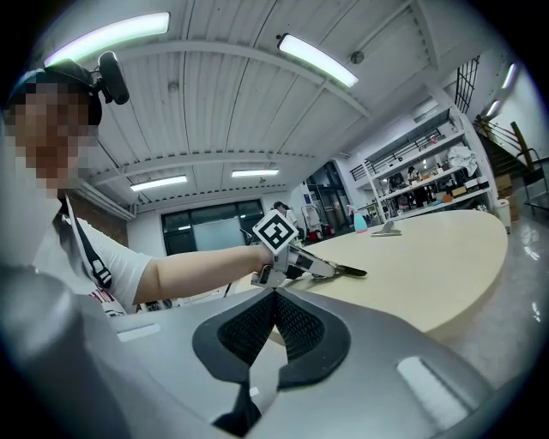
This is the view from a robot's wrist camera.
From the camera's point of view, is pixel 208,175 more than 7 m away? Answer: no
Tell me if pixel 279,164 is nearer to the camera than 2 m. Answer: no
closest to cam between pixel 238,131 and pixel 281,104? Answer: Looks like pixel 281,104.
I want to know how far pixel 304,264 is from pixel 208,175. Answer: Somewhere around 3.59 m.
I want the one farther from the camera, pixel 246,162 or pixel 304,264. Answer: I'd go with pixel 246,162.
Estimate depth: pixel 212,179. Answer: It's 3.34 m away.
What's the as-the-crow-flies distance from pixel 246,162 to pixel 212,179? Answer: It's about 1.12 m.
